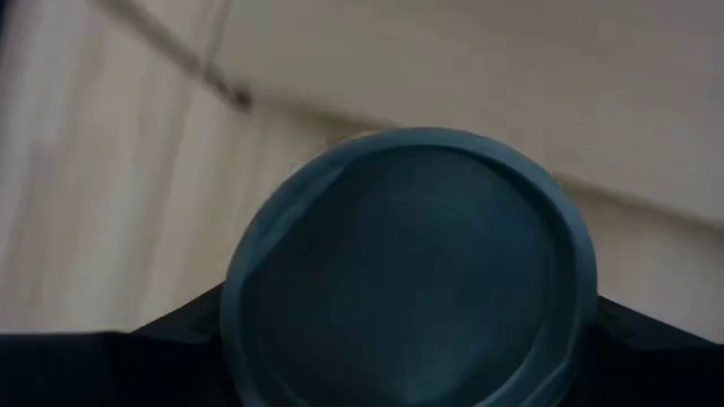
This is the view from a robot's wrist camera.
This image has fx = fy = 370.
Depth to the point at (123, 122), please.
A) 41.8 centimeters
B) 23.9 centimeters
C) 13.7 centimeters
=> B
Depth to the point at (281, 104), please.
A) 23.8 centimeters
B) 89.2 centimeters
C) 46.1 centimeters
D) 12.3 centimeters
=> A
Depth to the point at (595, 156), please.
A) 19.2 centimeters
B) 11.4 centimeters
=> A
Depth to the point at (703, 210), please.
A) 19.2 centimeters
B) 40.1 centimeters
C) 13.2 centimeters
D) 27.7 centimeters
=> A
